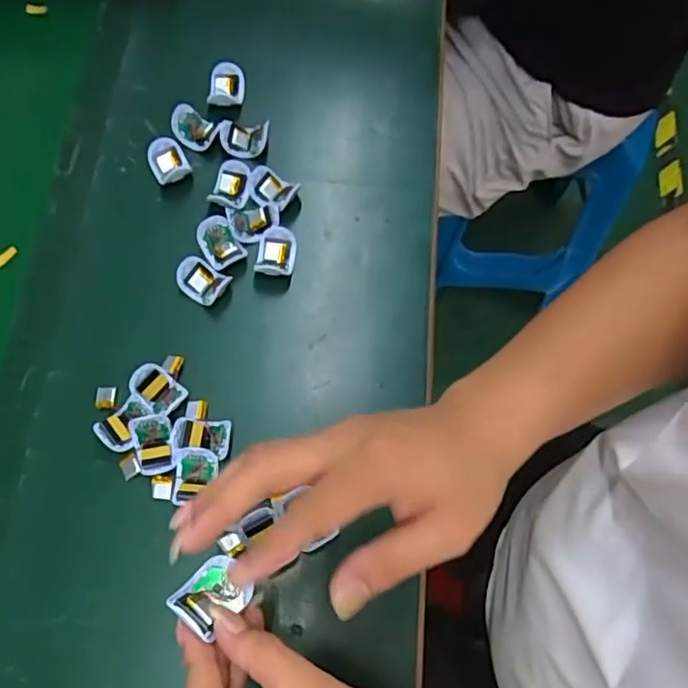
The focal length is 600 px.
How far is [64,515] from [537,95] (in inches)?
29.10

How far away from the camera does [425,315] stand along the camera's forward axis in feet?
1.623

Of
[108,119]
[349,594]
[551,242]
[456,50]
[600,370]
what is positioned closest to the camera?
[349,594]

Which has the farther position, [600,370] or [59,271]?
[59,271]

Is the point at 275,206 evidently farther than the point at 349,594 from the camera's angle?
Yes

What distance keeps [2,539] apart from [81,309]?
192 millimetres

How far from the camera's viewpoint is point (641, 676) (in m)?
0.289

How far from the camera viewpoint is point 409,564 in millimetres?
272

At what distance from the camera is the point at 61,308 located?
479 mm

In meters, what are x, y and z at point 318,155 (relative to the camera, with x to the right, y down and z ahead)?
(-0.027, -0.162, 0.556)

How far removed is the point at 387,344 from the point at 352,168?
17.2 centimetres

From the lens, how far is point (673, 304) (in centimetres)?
39.6

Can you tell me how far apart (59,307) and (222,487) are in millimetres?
288

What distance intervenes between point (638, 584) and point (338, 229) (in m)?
0.340

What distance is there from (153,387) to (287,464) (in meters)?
0.203

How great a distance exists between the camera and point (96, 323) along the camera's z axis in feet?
1.565

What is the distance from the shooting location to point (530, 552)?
411 millimetres

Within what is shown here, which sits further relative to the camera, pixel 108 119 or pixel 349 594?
pixel 108 119

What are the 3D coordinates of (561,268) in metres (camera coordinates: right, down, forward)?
(0.403, -0.133, 1.220)

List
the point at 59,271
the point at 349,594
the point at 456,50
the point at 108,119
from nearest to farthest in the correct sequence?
1. the point at 349,594
2. the point at 59,271
3. the point at 108,119
4. the point at 456,50

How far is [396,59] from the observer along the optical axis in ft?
2.088

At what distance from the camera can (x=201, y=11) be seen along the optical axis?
2.161 ft

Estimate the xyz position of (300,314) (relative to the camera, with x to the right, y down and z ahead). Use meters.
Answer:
(-0.037, -0.021, 0.480)
